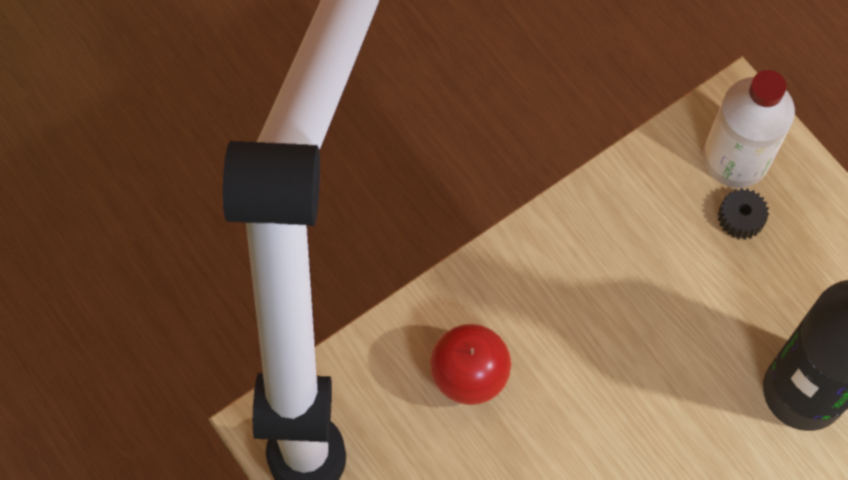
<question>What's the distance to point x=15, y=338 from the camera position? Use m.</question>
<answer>2.28m</answer>
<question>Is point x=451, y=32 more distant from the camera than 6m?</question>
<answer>No</answer>
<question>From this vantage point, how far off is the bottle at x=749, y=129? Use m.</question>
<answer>1.36m</answer>
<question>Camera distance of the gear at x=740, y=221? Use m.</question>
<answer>1.42m</answer>
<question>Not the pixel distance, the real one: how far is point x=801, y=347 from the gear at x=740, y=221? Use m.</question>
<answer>0.21m</answer>
